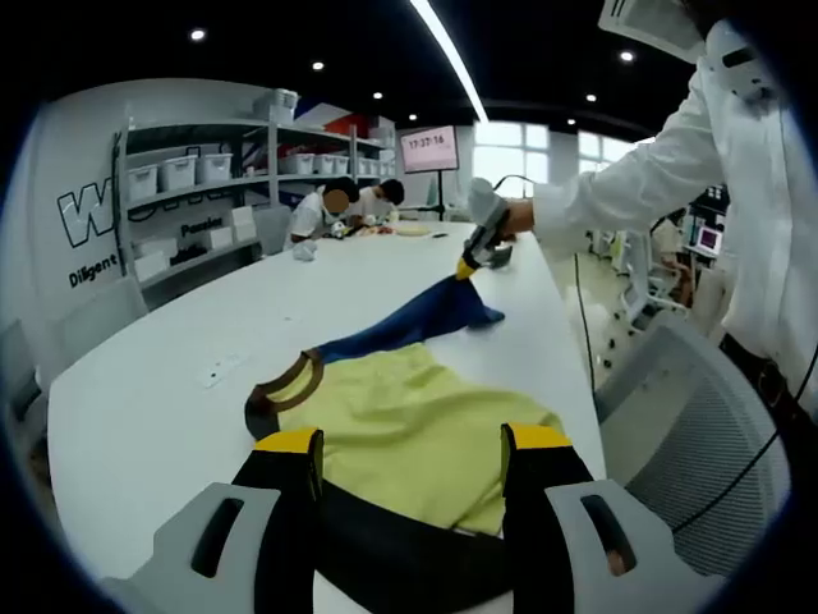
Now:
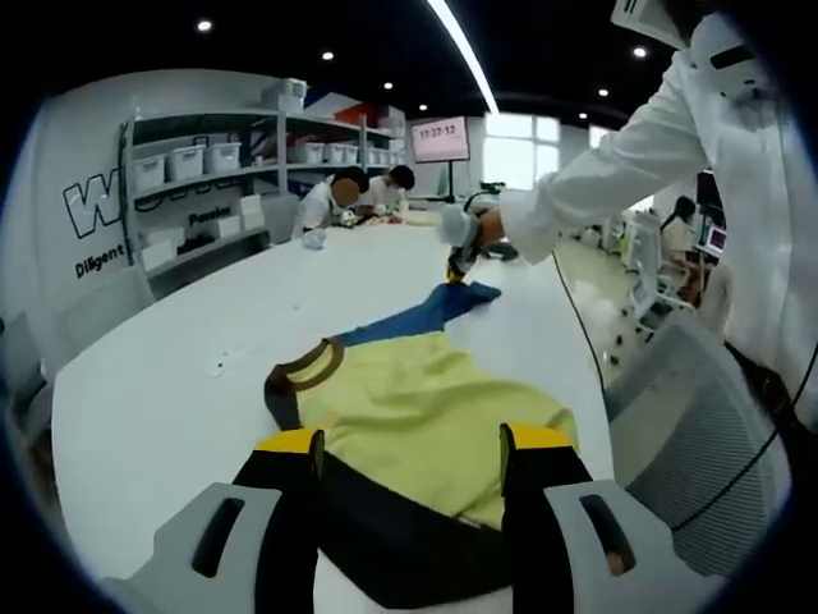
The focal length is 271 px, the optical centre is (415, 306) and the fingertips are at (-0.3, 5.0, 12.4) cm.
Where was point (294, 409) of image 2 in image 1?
[276, 429]
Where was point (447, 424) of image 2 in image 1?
[430, 439]
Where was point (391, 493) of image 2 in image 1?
[379, 508]
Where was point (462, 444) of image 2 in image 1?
[447, 456]
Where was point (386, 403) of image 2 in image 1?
[368, 419]
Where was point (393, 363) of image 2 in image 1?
[373, 379]
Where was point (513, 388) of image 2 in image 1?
[499, 397]
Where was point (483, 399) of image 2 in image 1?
[468, 411]
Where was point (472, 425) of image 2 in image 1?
[457, 437]
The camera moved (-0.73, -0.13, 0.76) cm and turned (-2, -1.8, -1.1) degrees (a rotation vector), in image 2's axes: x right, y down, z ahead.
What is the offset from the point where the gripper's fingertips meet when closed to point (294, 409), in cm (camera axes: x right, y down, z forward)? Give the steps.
Same point in image 1: (276, 429)
Lens distortion: too large to triangulate
Estimated depth: about 29.3 cm
Right of the camera: about -14.8 cm
Down from the camera: about 12.7 cm
From the fingertips = (right, down, depth) - fingertips = (-14.8, 12.7, 29.3) - (-0.3, 5.0, 12.4) = (-14.5, 7.7, 16.9) cm
If I closed now, would that point be between the fingertips? no
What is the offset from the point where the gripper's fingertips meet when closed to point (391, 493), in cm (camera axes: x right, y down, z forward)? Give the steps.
Same point in image 1: (379, 508)
Lens distortion: too large to triangulate
Estimated depth: about 20.3 cm
Right of the camera: about -2.1 cm
Down from the camera: about 17.0 cm
From the fingertips = (right, down, depth) - fingertips = (-2.1, 17.0, 20.3) - (-0.3, 5.0, 12.4) = (-1.8, 12.0, 7.9) cm
If I closed now, would that point be between the fingertips? no
